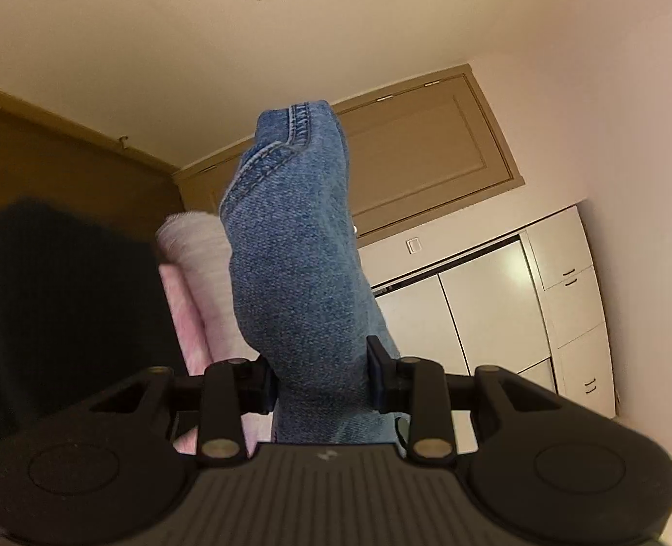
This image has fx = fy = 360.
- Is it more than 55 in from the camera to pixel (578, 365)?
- yes
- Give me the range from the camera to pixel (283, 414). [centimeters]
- approx. 12.0 cm
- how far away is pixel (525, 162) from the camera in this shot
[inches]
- approx. 80.5 in
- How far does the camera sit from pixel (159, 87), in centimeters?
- approx. 129.9 cm
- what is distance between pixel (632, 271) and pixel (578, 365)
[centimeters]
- approx. 82.8 cm
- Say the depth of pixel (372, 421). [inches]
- approx. 5.0 in
